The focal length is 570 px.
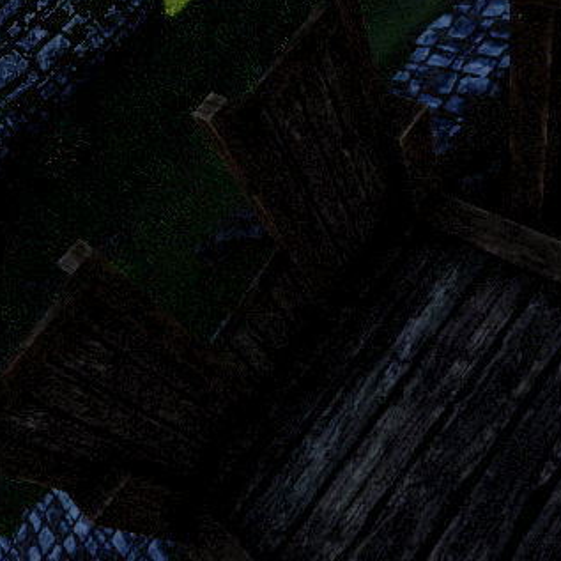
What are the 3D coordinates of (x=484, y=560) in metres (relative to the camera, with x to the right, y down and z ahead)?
(1.18, 1.64, 3.47)

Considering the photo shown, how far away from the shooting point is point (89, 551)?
27.4 ft

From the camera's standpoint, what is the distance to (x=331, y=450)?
4050 millimetres

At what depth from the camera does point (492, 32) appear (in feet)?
27.1

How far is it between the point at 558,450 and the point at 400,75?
6584 mm

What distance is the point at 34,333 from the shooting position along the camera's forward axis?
97.8 inches

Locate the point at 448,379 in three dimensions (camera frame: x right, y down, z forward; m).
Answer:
(1.15, 0.68, 4.02)

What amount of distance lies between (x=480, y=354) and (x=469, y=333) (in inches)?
6.7

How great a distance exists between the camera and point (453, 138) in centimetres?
784

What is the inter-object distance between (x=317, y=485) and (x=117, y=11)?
16360 mm

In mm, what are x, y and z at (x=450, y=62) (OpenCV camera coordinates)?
(2457, -3200, 8368)

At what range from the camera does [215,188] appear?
1119 cm

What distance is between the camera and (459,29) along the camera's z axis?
8566mm

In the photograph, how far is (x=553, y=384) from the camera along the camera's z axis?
3796 mm

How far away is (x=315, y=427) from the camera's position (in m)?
4.16

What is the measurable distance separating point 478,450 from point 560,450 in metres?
0.46
